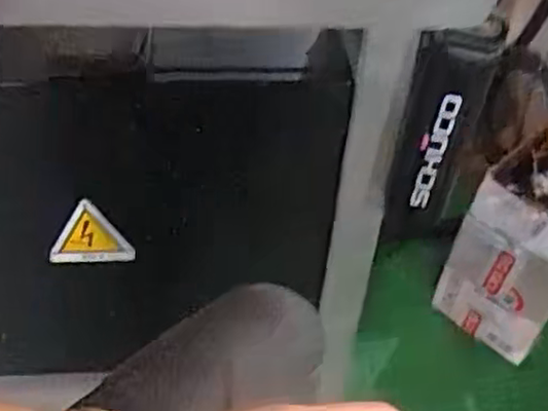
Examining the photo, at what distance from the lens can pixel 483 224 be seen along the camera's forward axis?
1283 millimetres

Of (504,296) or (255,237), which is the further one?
(504,296)

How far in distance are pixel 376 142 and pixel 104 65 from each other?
1.073 feet

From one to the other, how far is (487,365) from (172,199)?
0.952m

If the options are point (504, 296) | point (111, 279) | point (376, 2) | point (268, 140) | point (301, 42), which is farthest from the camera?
point (504, 296)

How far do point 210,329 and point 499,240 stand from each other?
769 millimetres

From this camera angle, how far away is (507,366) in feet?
4.932

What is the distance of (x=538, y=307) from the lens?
1.356m

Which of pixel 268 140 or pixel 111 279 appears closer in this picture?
pixel 268 140

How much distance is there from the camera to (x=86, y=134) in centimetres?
79.2

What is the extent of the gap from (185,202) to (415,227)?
2.534 ft

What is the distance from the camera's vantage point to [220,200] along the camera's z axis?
0.858 meters

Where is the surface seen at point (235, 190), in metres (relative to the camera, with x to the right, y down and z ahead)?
(-0.046, -0.018, 0.850)

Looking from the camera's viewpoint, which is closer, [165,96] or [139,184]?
[165,96]

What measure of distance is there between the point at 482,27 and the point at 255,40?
0.222 m

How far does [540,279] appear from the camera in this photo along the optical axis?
4.215ft

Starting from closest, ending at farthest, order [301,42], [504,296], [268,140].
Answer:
[301,42], [268,140], [504,296]

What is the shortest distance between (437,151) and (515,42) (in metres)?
1.019

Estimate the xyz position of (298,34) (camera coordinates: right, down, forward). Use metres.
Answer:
(0.025, -0.174, 0.708)

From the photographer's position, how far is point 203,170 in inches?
32.73

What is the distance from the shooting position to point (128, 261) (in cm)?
88.9

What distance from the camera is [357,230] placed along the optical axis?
1.057m

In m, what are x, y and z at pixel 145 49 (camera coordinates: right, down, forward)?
(-0.131, -0.159, 0.710)
